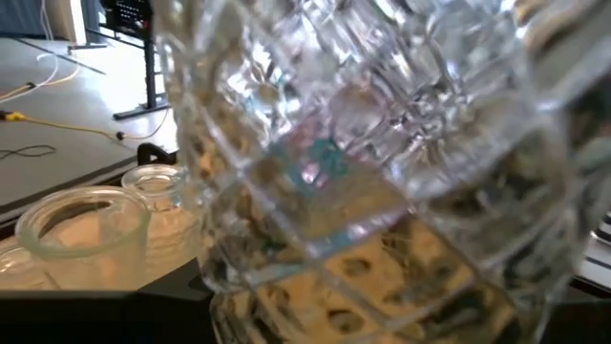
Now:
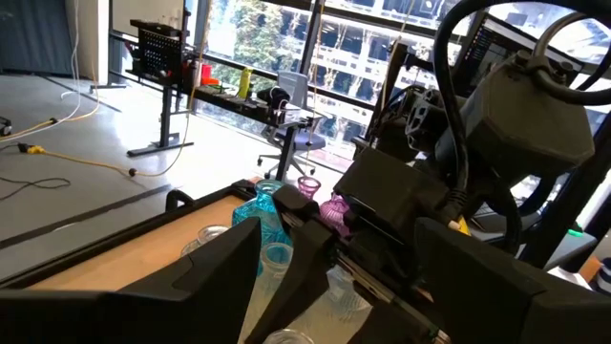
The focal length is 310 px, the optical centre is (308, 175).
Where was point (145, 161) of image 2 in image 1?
[133, 124]
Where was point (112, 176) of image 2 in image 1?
[99, 140]
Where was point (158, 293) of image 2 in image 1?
on the gripper
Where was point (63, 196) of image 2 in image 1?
[49, 163]
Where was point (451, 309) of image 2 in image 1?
on the gripper
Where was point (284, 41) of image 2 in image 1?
out of view
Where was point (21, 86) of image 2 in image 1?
out of view
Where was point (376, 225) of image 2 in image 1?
moved
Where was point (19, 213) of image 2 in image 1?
[4, 183]
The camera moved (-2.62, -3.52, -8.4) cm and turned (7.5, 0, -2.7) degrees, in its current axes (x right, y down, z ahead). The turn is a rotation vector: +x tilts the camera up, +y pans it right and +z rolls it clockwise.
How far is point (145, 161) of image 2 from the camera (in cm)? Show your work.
Match in image 1: (133, 124)
Lens distortion: small
Without the rotation = (133, 124) rotated by (-7.5, 0, 2.7) degrees = (137, 157)
Parallax in x = 137 - 145 = -8 px, too small to triangulate
Depth by eye: about 279.7 cm
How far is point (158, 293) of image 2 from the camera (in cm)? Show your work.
Match in image 1: it moves with the camera, so can't triangulate
Depth by eye: about 5.6 cm
